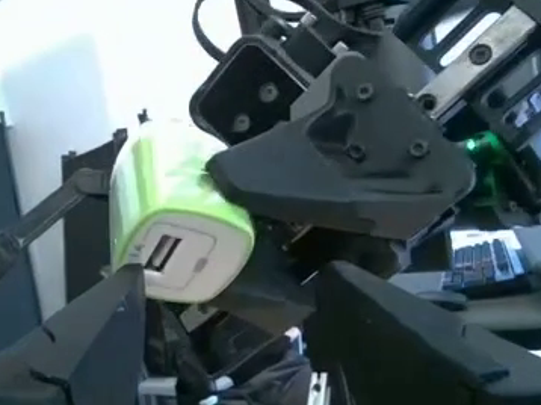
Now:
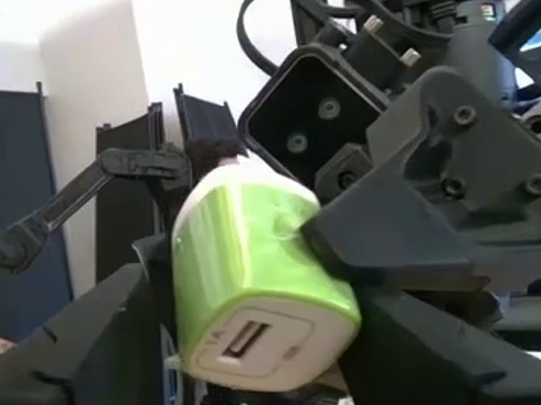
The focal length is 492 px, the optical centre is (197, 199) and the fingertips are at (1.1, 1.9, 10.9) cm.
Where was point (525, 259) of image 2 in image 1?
[407, 208]
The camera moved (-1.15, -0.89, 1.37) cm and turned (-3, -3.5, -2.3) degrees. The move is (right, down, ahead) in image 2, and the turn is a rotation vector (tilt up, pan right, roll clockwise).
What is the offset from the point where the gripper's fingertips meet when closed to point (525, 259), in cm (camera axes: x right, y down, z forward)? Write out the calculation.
Same point in image 1: (407, 208)
Lens distortion: small
Without the rotation = (407, 208) rotated by (3, 3.5, 2.3) degrees = (443, 191)
Shift in x = 443 - 525 = -82 px
Pixels from centre = 443 - 197 = 246 px
Depth = (focal length * move right - pixels from centre * move ahead) / shift = (492 * (-1.15) - 246 * 1.37) / (-82) = (-565.8 - 337.02) / (-82) = -902.82 / (-82) = 11.0 cm
Right of the camera = (x - centre x) * depth / focal length = (525 - 197) * 11.0 / 492 = 7.3 cm
Down from the camera = (y - centre y) * depth / focal length = (259 - 199) * 11.0 / 492 = 1.3 cm
From the fingertips = (right, down, depth) - fingertips = (7.3, 1.3, 11.0) - (1.1, 1.9, 10.9) = (6.2, -0.6, 0.1) cm
Between the fingers? no
